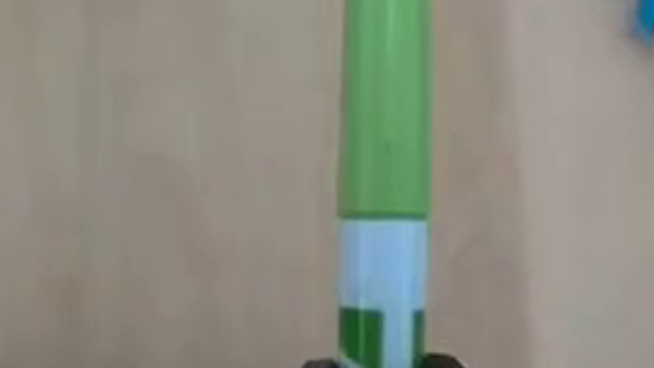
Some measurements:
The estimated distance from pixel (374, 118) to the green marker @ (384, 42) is 0.4 inches.
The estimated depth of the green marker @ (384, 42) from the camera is 3.9 inches.
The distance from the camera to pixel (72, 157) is 7.8 inches.
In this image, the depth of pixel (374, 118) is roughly 3.9 inches.
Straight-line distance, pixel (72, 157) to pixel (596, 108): 5.0 inches.
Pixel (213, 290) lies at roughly 7.6 inches from the camera.
